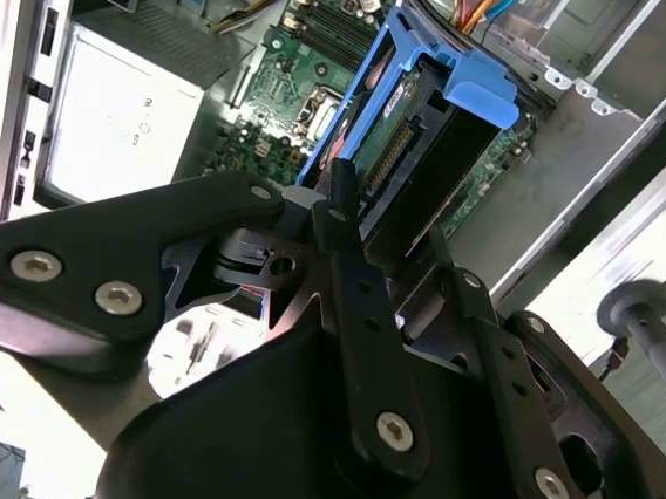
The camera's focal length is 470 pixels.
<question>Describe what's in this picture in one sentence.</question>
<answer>A black robot gripper reaches into an open computer case, over a hard drive in a blue plastic caddy, with a green circuit board behind it.</answer>
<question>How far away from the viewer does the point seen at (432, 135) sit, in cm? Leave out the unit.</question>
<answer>12.7</answer>
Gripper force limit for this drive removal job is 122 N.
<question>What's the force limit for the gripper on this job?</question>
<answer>122 N</answer>
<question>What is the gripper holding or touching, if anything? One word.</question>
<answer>Caddy</answer>
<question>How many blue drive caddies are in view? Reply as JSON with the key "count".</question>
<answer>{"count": 1}</answer>
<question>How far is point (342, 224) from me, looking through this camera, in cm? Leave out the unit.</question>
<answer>11.2</answer>
